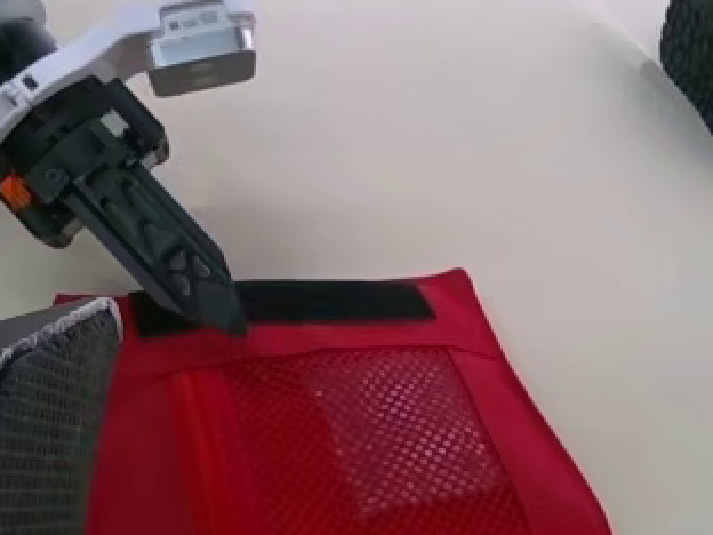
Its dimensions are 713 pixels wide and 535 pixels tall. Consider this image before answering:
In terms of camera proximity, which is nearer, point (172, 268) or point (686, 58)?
point (172, 268)

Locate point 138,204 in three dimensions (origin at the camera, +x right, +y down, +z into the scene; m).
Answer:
(-0.080, -0.023, 0.327)

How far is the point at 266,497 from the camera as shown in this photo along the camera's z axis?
0.957 feet

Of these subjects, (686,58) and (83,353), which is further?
(686,58)

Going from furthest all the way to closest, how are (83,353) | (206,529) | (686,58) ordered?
(686,58), (206,529), (83,353)

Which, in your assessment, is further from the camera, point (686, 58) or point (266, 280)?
point (686, 58)

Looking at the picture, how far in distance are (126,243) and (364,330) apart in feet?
0.334

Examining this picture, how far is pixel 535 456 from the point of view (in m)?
0.333

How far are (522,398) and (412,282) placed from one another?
73 mm

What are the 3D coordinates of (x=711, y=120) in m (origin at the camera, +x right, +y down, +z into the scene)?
(0.233, -0.097, 0.592)

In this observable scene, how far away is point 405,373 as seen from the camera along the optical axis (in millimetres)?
350

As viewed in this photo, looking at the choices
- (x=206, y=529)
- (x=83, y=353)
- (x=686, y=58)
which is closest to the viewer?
(x=83, y=353)

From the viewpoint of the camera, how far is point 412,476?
31.2cm

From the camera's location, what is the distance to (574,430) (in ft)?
1.174

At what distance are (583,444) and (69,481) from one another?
29.9 centimetres

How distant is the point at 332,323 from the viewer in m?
0.363

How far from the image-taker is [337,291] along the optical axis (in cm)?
37.8

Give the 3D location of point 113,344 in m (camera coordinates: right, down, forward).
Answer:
(-0.028, 0.009, 0.101)

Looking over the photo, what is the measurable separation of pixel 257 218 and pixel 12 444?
13.05 inches

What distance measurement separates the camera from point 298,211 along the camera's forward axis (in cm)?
41.2

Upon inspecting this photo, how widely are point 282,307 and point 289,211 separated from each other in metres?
0.063

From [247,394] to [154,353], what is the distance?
1.50 inches

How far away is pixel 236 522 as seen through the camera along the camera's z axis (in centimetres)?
28.3
